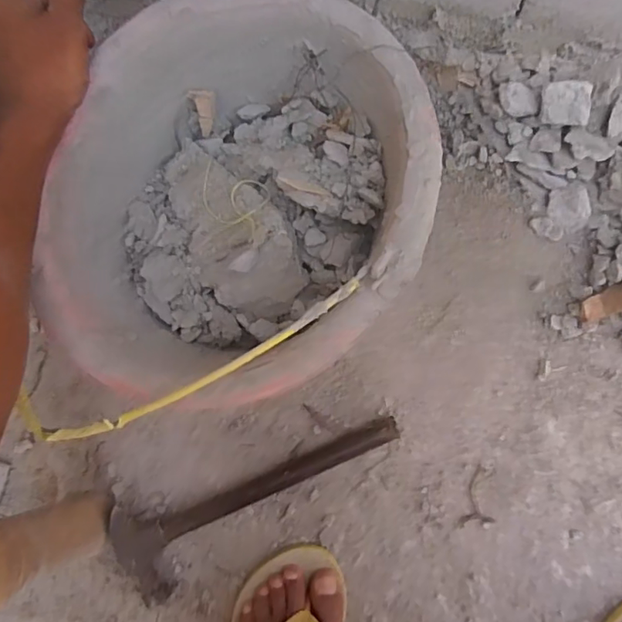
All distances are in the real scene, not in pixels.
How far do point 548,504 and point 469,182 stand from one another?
0.317 meters

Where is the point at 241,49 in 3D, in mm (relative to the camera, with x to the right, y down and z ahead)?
(-56, -210, 423)

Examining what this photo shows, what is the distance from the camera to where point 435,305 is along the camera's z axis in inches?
21.05

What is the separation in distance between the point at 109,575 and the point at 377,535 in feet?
0.879

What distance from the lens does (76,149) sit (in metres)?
0.395

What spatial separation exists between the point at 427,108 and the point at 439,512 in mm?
364

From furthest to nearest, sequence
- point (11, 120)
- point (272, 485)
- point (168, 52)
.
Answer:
point (272, 485) → point (168, 52) → point (11, 120)

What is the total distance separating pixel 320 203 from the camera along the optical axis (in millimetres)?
392

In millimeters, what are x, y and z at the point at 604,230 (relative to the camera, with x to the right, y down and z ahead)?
(277, -76, 507)

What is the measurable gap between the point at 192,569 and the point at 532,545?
1.059 ft

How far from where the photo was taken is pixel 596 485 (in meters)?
0.503

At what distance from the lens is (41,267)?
1.194 feet

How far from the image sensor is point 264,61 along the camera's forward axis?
43.0 cm

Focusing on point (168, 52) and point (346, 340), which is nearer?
point (346, 340)

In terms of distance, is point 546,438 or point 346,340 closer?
point 346,340

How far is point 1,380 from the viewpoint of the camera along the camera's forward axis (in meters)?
0.273

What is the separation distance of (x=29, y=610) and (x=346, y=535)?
12.85 inches

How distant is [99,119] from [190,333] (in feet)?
0.595

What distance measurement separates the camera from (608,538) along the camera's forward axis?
0.494 m

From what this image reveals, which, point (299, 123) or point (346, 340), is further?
point (299, 123)

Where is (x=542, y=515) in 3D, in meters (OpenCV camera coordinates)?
(0.214, 0.189, 0.502)

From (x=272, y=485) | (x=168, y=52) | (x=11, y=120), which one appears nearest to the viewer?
(x=11, y=120)

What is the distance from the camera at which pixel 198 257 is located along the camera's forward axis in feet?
1.396
